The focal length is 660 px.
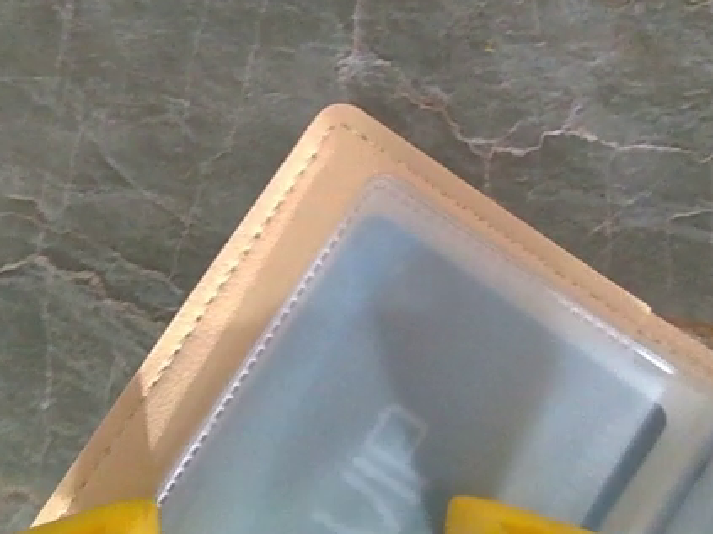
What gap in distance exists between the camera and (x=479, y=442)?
102 mm

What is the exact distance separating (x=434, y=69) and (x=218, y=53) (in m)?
0.036

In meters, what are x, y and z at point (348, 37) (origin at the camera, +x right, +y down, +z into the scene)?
(-0.002, -0.038, 0.112)

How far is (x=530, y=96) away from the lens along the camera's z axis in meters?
0.110

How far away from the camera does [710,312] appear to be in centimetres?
10.5

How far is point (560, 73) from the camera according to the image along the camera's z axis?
11.1 centimetres

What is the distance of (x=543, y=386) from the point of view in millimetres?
103

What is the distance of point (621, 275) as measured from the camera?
106mm

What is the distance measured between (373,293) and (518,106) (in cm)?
3.9

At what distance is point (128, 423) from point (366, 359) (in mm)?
39

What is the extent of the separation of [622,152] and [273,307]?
6.1cm

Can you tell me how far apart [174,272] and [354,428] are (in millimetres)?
38

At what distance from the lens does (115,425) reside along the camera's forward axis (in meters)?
0.102

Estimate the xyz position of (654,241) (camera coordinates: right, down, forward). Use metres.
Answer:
(0.046, -0.004, 0.107)

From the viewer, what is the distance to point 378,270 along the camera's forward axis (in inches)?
4.15

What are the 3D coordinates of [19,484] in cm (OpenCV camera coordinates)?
(-5.4, 3.5, 10.0)

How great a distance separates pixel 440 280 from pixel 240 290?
32 mm

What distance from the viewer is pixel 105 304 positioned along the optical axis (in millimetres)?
105
